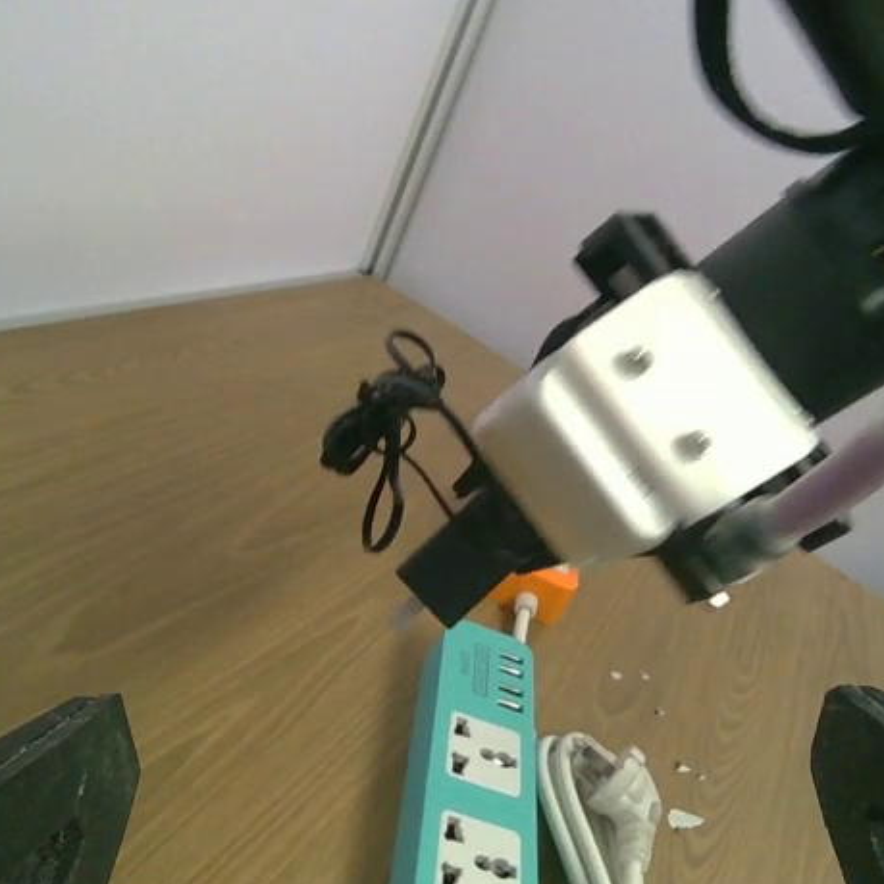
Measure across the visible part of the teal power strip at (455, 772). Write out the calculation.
Real span ~ 5.4 cm
Endpoints: (407, 772), (534, 772)
Apparent span = 534 - 407 = 127 px
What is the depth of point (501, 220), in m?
0.81
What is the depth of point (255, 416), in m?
0.52
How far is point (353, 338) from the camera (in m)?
0.68
